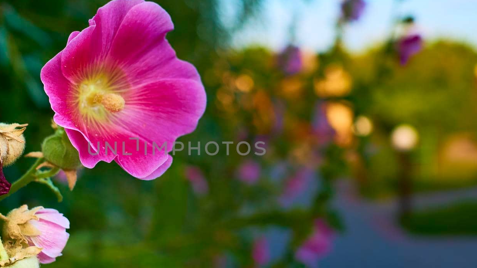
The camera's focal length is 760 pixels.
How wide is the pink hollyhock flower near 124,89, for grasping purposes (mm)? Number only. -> 78
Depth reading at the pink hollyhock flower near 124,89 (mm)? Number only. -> 412
